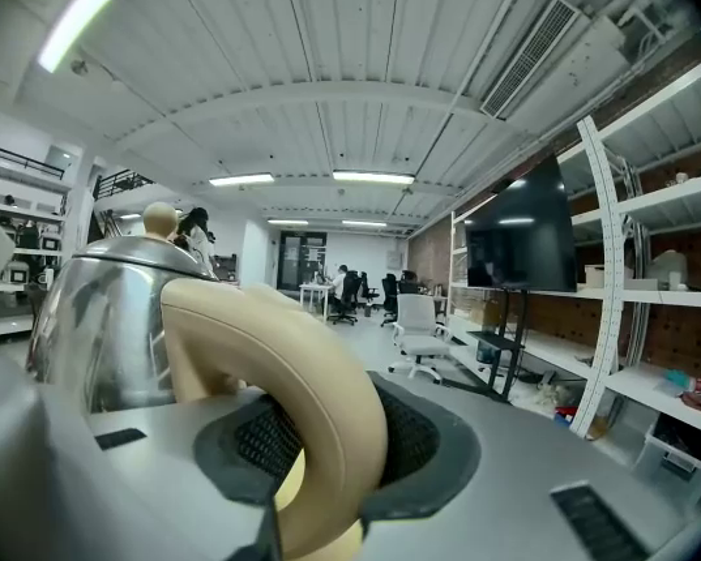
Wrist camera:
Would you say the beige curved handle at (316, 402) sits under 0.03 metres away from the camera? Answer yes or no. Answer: no
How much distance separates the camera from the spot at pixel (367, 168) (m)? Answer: 3.20
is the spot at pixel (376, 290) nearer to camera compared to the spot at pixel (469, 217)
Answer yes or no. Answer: no
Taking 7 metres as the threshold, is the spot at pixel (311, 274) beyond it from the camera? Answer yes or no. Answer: no
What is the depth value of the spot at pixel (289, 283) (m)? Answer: 5.20
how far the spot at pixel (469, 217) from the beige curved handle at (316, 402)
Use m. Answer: 2.18
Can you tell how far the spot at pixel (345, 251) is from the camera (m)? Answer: 5.24
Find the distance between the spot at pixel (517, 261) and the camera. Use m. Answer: 1.10
